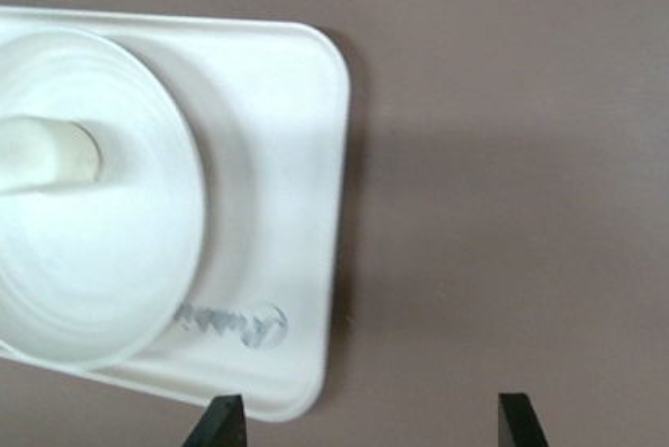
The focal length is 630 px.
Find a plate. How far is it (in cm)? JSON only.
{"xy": [55, 286], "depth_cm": 39.2}
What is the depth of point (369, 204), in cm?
33.9
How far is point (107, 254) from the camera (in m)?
0.381
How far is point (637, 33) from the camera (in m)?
0.299
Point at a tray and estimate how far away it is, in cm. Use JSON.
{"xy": [289, 225], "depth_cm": 35.0}
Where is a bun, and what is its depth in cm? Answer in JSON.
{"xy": [34, 152], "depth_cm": 33.9}
